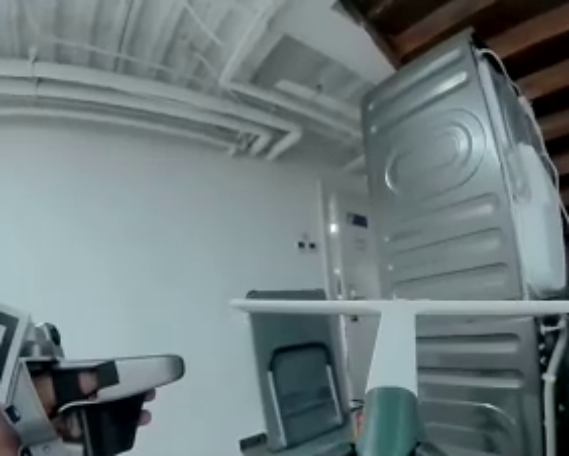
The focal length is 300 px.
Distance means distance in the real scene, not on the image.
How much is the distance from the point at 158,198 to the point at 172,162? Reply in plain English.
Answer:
Going straight from the point at 158,198 to the point at 172,162 covers 0.29 m.
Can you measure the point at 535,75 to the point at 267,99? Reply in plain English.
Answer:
The Euclidean distance from the point at 535,75 to the point at 267,99 measures 1.61 m.
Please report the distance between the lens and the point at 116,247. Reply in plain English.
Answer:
The estimated depth of the point at 116,247 from the camera is 1.98 m.
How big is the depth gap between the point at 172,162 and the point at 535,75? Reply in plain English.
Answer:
From the camera, the point at 172,162 is more distant than the point at 535,75 by 1.07 m.
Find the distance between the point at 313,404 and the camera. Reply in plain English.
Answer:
The estimated depth of the point at 313,404 from the camera is 2.00 m.
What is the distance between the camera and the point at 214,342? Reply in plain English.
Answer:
The point at 214,342 lies at roughly 2.06 m from the camera.
